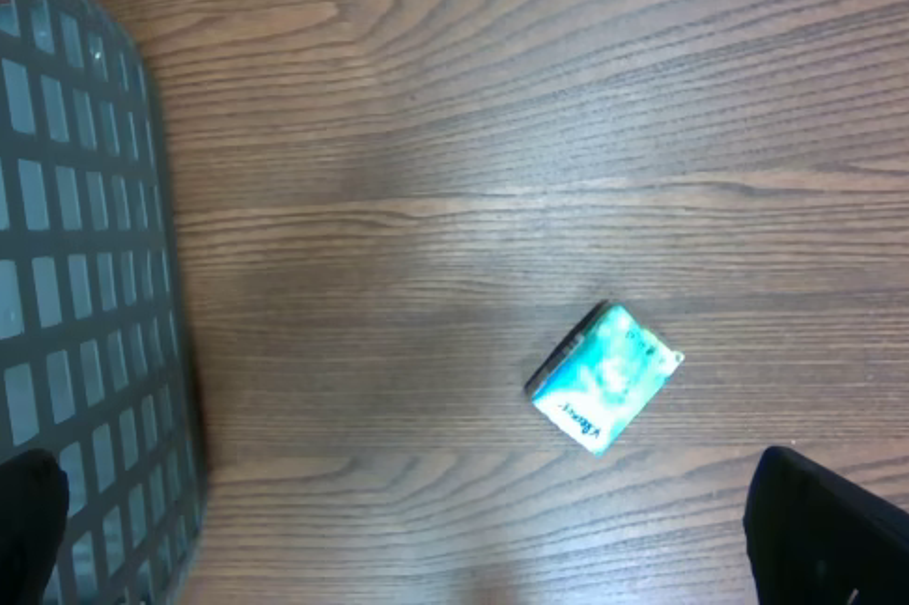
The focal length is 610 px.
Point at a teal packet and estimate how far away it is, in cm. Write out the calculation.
Pixel: (607, 368)
Edges: (558, 426), (642, 329)
Apparent span = sqrt((642 - 558)**2 + (426 - 329)**2) = 128 px
Physical span ~ 7.1 cm
Depth = focal length * physical span / apparent span = 610 * 7.1 / 128 = 33.8 cm
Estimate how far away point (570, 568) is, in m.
0.38
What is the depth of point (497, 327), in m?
0.37
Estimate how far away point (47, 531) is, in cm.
8.3
